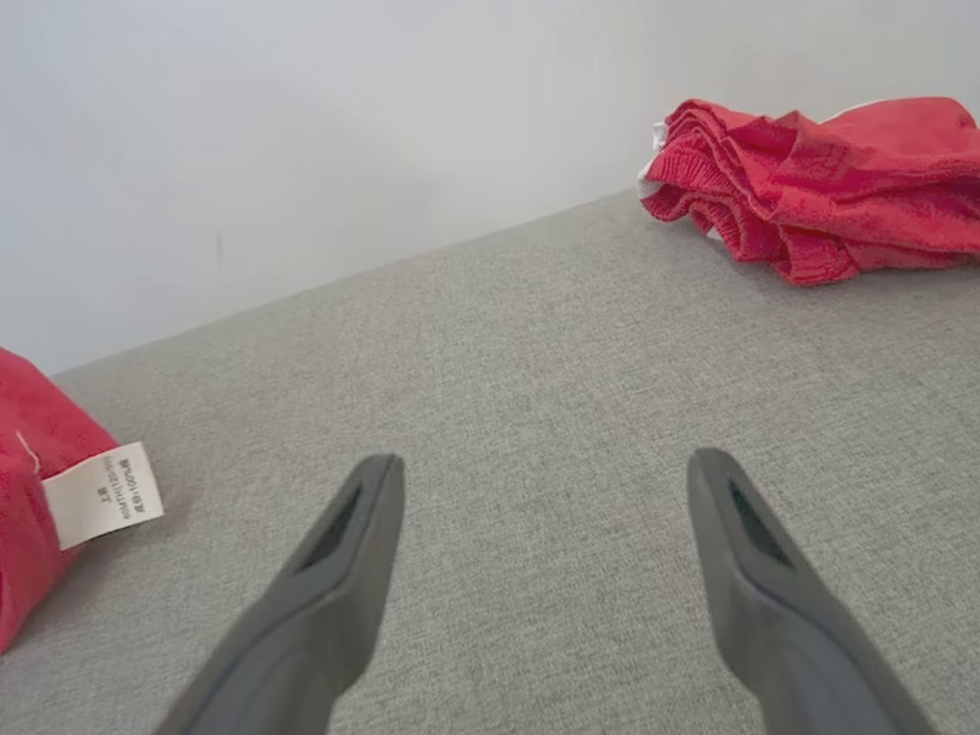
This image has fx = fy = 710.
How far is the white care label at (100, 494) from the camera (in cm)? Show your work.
Physical size ≈ 2.6 cm
Opposite edges: (88, 458), (113, 529)
Size in the image = √((113 - 88)² + (529 - 458)²) = 75 px
Distance = focal length × physical size / size in the image = 710 × 2.6 / 75 = 24.6 cm
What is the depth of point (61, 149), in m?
0.502
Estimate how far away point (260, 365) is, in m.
0.337
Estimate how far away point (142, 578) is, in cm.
22.8
